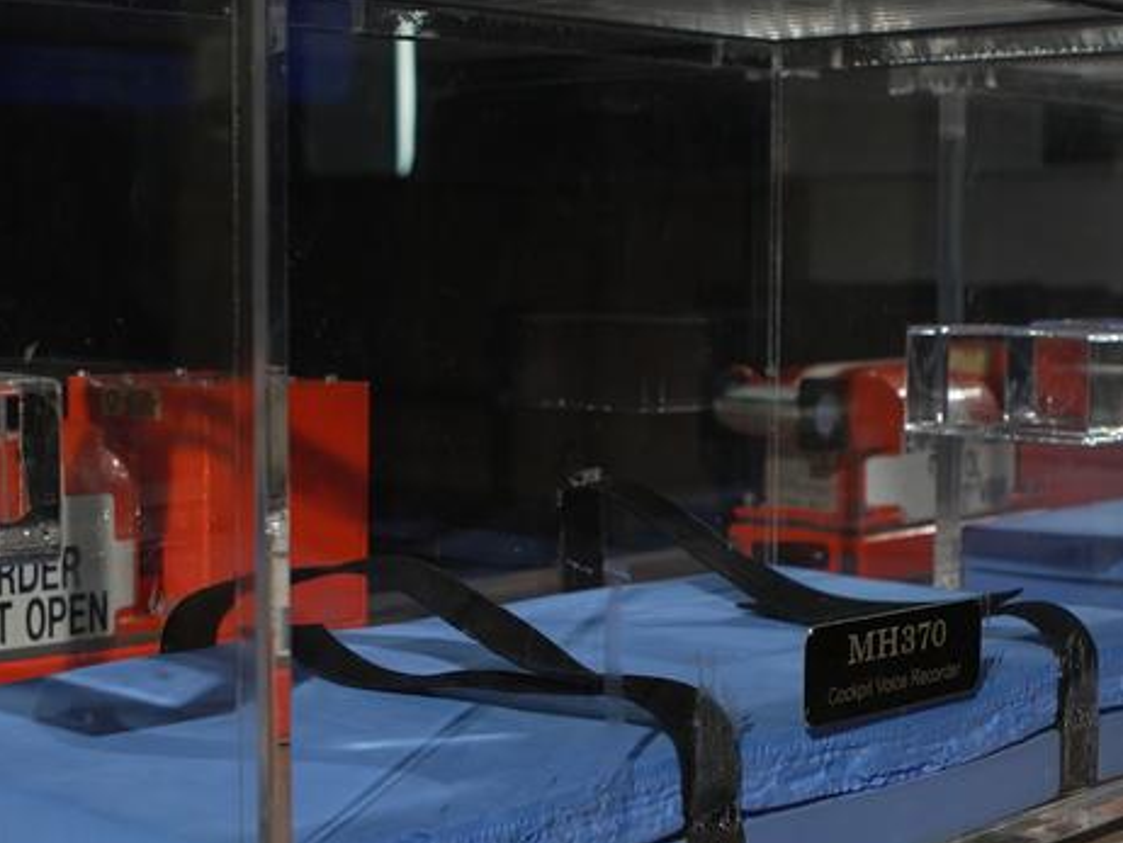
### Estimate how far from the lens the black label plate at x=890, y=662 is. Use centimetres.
Its depth is about 121 cm.

